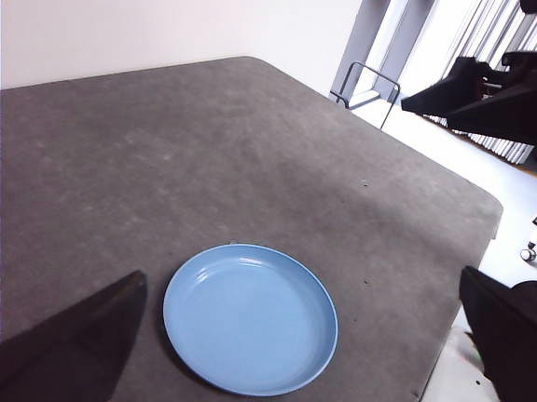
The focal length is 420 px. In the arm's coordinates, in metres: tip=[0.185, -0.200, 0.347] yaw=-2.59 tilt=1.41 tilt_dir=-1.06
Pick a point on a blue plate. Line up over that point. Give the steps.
Blue plate: pixel (250, 316)
Where the gripper would land: below the picture
Offset right in the picture ≈ 0.012 m
Offset up in the picture ≈ 0.254 m
Picture right, in the arm's axes = (cos(yaw), sin(yaw)) = (cos(-2.59), sin(-2.59)) = (-0.852, -0.524)
Picture up, in the arm's axes = (-sin(yaw), cos(yaw)) = (0.524, -0.852)
Move = offset right * picture right + offset up * picture up = 0.012 * (-0.852, -0.524) + 0.254 * (0.524, -0.852) = (0.123, -0.223) m
New position = tip + move = (0.185, -0.200) + (0.123, -0.223) = (0.308, -0.423) m
Length of the move = sqrt(0.123^2 + (-0.223)^2) = 0.255 m
Lined up before the move (within 0.02 m)? 0.255 >= 0.02, so no
